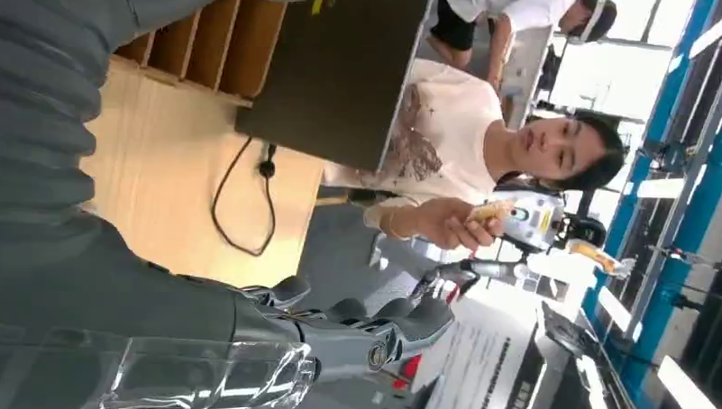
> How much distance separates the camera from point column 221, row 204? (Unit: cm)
51.9
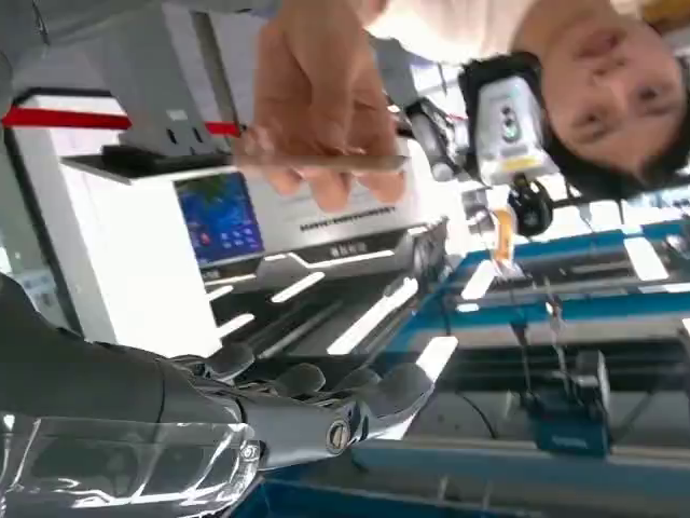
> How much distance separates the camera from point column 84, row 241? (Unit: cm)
273.9
